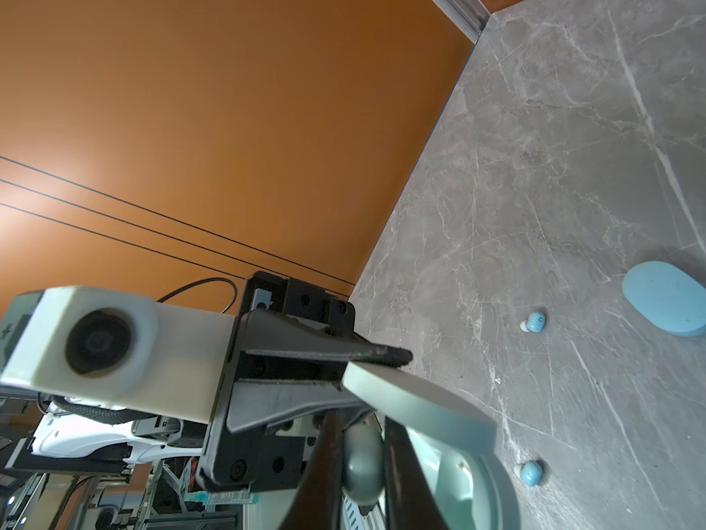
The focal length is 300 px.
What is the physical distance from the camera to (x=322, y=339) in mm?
126

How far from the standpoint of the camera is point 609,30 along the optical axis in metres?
0.349

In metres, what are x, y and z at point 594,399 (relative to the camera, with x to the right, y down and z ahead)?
(0.219, 0.113, 0.263)

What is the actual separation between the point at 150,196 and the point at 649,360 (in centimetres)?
74.2

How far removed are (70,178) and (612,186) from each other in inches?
31.62

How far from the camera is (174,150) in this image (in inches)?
22.07

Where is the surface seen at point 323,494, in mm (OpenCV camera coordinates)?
(-6, 45, 64)

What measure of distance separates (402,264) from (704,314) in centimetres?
40.2

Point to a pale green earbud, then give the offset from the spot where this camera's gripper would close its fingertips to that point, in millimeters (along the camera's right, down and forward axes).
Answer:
(361,463), offset (0, 3, -12)

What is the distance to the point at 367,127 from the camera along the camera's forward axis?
2.121 feet

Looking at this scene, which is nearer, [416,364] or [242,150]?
[416,364]

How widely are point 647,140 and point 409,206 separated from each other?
37.6 cm

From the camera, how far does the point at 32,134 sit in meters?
0.499

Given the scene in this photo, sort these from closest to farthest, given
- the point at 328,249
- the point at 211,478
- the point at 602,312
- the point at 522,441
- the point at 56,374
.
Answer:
the point at 56,374 → the point at 211,478 → the point at 602,312 → the point at 522,441 → the point at 328,249

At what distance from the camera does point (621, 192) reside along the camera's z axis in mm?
289

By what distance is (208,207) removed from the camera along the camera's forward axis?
0.614 meters

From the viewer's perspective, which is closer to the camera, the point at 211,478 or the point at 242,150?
the point at 211,478

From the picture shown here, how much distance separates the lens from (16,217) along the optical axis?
0.535 m
